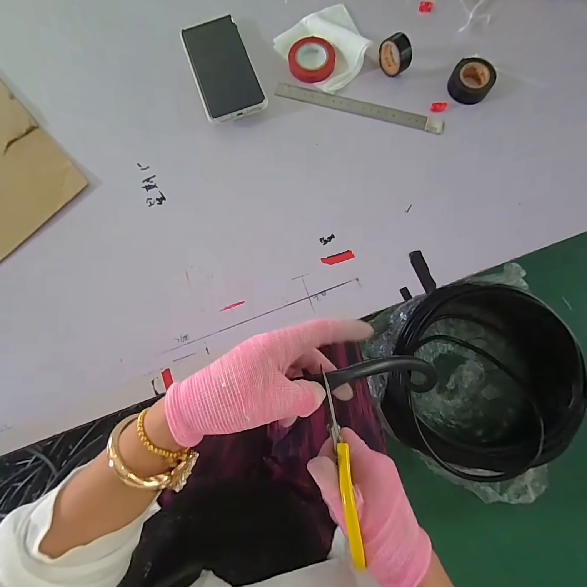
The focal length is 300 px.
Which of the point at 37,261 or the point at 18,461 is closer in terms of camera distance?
the point at 37,261

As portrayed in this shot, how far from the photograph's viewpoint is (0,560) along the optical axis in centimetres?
18.8

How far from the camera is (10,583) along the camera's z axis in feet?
0.60

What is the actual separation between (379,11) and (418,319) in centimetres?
70.9

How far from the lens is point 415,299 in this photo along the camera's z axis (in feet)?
3.04

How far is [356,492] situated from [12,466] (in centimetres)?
117.5

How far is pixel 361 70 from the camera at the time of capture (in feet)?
1.30

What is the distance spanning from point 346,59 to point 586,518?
2003 millimetres

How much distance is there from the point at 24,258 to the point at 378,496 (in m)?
0.47

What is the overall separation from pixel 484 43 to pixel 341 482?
22.12 inches

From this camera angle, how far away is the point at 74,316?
0.42m

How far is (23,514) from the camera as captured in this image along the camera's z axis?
0.21 m

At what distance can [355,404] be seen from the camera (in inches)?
16.21

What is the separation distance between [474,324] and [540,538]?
4.302 feet

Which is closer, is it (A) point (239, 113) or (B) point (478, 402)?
(A) point (239, 113)

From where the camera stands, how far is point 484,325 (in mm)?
971

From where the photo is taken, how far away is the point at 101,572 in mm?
216

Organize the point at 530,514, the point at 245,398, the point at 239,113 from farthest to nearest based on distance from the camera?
the point at 530,514
the point at 239,113
the point at 245,398

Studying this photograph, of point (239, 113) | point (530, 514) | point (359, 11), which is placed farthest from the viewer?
point (530, 514)

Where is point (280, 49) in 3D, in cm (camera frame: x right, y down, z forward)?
(-1.7, -33.2, 41.0)

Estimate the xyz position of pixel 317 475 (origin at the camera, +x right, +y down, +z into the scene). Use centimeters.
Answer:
(2.0, 14.8, 24.4)

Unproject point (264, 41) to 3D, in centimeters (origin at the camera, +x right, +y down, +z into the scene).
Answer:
(-4.0, -34.4, 41.0)

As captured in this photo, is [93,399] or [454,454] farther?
[454,454]
